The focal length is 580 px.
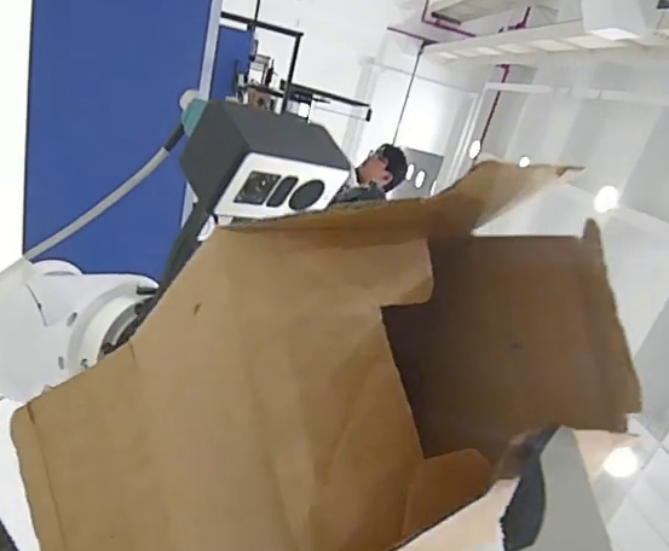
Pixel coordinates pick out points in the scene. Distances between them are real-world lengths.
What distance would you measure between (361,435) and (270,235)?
0.156ft

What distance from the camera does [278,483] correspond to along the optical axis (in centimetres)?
11.4

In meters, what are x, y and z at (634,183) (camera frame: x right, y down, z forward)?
(2.922, -0.874, 6.218)

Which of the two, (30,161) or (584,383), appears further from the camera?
(30,161)

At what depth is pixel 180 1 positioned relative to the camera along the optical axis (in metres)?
0.967

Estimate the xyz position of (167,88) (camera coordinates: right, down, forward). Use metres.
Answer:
(-0.269, -0.296, 0.998)

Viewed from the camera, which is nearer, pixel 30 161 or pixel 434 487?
pixel 434 487

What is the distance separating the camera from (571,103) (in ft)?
24.858

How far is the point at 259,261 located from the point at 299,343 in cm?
1.9

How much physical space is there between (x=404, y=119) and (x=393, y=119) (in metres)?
0.164

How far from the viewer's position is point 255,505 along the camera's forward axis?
0.118 m

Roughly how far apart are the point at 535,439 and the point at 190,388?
3.05 inches

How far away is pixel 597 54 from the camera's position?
7348 mm

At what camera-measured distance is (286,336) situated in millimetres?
124

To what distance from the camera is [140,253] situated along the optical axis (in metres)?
1.079

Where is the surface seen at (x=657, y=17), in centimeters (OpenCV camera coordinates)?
(291.6, -230.4, 603.7)

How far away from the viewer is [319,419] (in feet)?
0.394

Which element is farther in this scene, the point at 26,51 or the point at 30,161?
the point at 30,161

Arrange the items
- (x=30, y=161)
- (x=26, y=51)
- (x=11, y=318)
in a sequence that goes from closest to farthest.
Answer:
(x=11, y=318) < (x=26, y=51) < (x=30, y=161)

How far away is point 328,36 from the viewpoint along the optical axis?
7952 millimetres

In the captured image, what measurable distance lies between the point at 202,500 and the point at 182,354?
1.43 inches

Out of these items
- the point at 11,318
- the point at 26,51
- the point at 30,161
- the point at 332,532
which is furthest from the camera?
the point at 30,161

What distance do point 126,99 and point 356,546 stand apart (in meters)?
1.000
